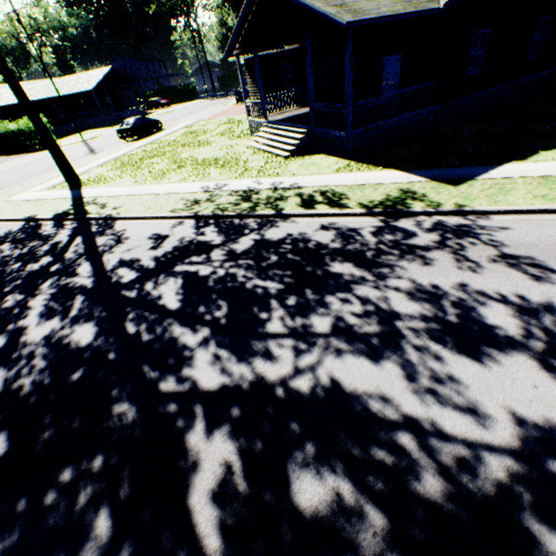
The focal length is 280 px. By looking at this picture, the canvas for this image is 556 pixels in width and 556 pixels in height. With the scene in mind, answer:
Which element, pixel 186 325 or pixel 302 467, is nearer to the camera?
pixel 302 467

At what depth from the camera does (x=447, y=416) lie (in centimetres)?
355

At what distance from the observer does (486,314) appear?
469cm

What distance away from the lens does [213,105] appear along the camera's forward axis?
4100 centimetres

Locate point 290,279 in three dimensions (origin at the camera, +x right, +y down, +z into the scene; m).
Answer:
(0.28, 0.03, 6.22)

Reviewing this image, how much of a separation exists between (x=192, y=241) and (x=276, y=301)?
4.03 meters

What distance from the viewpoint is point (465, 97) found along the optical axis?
1366cm

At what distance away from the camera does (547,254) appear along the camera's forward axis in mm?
5605

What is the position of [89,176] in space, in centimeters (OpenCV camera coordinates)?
(-1149, -618, 1698)

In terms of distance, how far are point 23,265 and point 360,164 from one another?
41.0ft

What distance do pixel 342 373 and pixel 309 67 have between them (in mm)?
12972

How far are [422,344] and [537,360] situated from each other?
1.47 meters

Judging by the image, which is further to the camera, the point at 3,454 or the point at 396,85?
the point at 396,85

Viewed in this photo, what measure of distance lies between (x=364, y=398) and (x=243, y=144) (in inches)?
685

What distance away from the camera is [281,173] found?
12.1 meters

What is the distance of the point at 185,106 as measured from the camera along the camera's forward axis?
1848 inches

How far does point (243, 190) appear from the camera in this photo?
10.8 metres

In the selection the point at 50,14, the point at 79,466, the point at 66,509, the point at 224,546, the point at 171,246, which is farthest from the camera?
the point at 50,14

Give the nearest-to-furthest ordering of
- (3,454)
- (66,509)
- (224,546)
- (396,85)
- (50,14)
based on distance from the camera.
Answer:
1. (224,546)
2. (66,509)
3. (3,454)
4. (396,85)
5. (50,14)

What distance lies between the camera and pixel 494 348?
4176 millimetres

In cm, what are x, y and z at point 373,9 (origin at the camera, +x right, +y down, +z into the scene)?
(328, -925, 959)

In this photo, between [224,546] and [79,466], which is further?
[79,466]

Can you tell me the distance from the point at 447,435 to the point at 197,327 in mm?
4281
